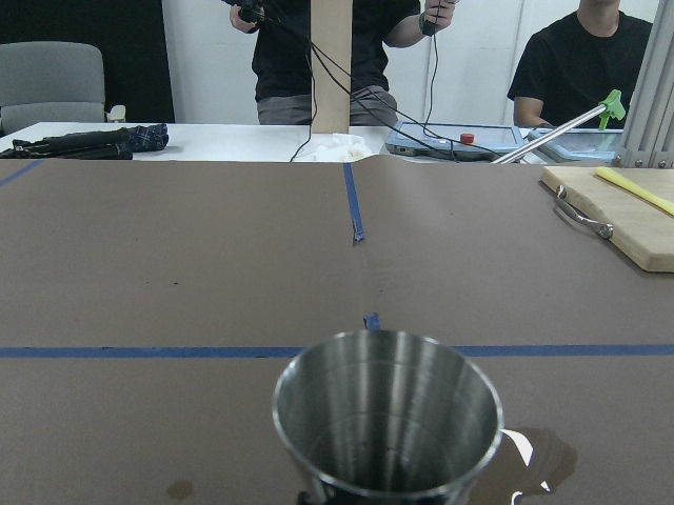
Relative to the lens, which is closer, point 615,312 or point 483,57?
point 615,312

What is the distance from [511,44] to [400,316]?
243.8 cm

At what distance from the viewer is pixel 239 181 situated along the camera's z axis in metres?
0.589

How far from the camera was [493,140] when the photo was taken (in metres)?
1.078

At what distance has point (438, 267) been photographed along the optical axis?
40.4 cm

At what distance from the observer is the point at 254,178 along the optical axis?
59.9cm

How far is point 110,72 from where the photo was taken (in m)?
2.181

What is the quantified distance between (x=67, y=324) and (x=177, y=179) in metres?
0.298

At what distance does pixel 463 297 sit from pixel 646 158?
435mm

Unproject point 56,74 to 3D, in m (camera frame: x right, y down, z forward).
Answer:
(-1.194, -0.770, 2.070)

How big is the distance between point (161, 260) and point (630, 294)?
0.371 m

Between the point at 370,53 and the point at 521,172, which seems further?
the point at 370,53

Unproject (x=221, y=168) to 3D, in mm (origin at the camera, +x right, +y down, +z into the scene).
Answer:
(-149, -111, 630)

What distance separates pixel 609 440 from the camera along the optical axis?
24.5cm

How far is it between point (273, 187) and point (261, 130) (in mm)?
723

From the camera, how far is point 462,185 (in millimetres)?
585

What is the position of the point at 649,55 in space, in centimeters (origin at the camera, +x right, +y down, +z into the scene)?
(37.9, -24.4, 59.2)

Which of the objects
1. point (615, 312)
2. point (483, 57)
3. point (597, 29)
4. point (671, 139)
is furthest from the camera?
point (483, 57)

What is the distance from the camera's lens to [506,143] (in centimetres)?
104.8

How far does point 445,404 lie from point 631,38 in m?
1.892

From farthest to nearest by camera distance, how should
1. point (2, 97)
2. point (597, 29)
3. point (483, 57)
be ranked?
point (483, 57)
point (2, 97)
point (597, 29)

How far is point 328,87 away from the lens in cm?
117.6

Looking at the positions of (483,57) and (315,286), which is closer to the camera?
(315,286)
